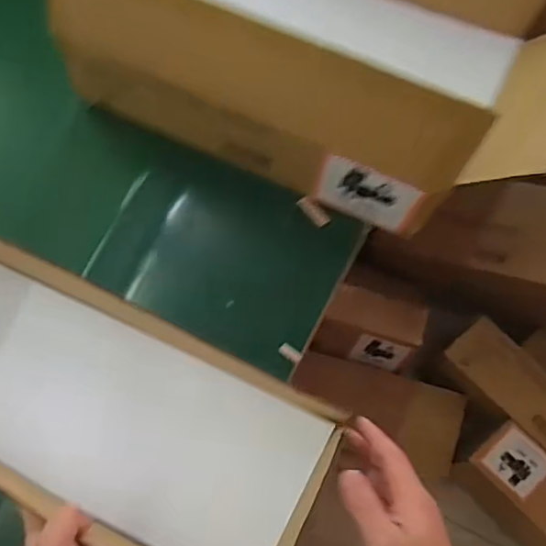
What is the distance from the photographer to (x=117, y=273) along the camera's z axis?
72.3 centimetres

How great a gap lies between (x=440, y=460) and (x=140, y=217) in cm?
95.3

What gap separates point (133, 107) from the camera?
2.473 ft

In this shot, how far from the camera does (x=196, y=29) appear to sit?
687 mm

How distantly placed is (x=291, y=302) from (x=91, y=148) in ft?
1.178

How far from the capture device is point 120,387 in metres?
0.684

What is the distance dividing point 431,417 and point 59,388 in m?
0.968

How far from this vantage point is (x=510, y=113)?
641 mm

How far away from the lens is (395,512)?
1.444 feet

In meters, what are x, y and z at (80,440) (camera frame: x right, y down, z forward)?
(-0.242, 0.210, 0.653)

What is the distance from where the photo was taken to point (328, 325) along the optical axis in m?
1.320

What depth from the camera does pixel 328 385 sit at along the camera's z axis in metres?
1.335

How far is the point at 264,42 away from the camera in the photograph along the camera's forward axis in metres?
0.690

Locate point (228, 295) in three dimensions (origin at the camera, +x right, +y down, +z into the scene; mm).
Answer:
(-64, 38, 766)

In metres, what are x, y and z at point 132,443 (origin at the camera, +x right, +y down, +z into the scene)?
(-0.186, 0.226, 0.695)
